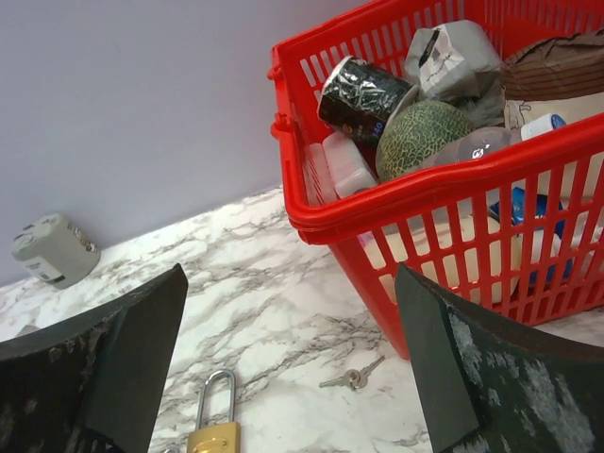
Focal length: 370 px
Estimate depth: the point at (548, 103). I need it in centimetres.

I'd say 27.4cm.

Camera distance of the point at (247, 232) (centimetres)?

Roughly 64.8cm from the viewpoint.

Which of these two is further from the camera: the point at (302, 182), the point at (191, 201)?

The point at (191, 201) is further away.

